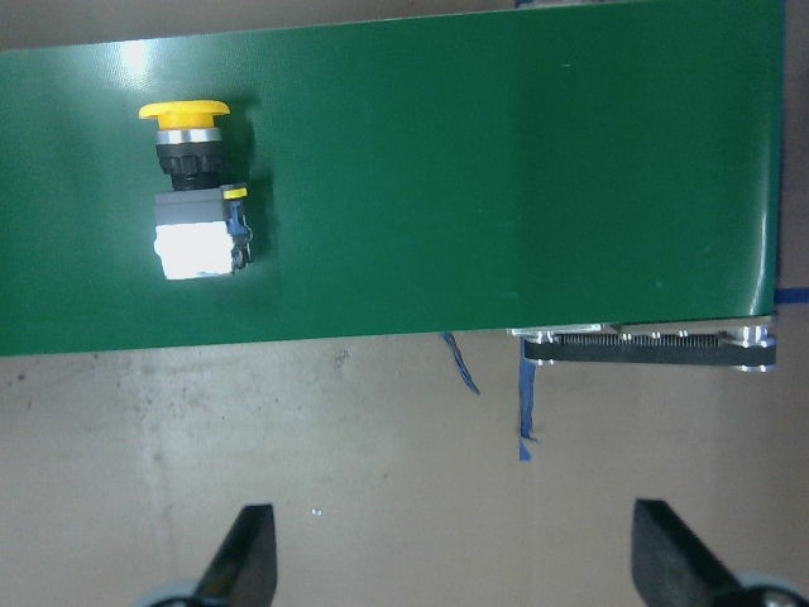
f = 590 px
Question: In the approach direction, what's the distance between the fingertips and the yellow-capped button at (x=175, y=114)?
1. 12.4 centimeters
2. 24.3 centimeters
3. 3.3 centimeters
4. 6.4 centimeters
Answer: 1

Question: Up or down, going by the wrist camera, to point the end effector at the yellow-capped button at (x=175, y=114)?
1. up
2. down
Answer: 1

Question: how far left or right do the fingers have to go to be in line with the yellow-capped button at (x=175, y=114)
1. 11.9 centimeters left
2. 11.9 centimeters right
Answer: 1

